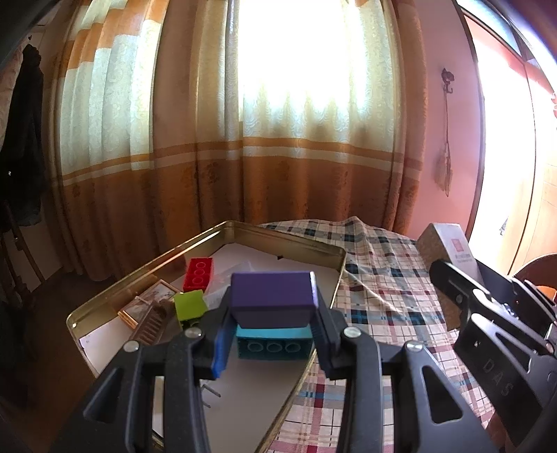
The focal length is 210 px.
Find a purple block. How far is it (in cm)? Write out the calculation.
Position in the image: (265, 299)
Edge pixels: (230, 300), (317, 299)
Size in the image = √((317 - 230)² + (300 - 299)²) = 87 px
Physical size ≈ 3.7 cm
Distance from the camera = focal length · physical size / size in the image = 210 · 3.7 / 87 = 8.9 cm
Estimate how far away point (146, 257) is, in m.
0.88
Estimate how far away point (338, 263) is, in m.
0.29
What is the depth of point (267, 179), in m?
0.70
